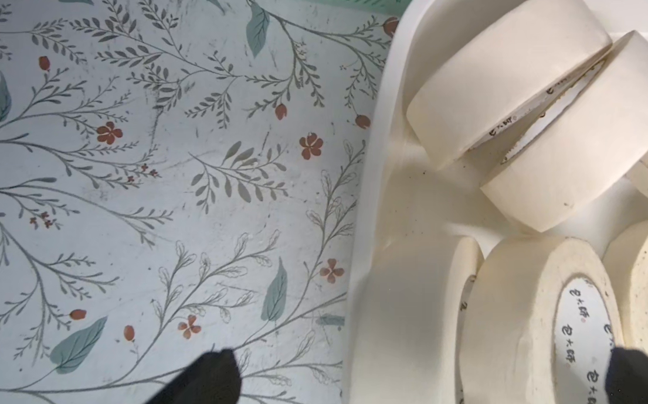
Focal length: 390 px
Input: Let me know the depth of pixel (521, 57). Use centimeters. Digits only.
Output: 15.3
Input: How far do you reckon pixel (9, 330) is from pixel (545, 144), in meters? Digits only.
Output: 0.308
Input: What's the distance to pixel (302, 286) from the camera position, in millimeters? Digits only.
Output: 267
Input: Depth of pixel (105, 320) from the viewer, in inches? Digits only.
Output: 10.9
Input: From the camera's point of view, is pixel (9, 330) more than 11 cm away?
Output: Yes.
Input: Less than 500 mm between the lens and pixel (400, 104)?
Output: Yes.
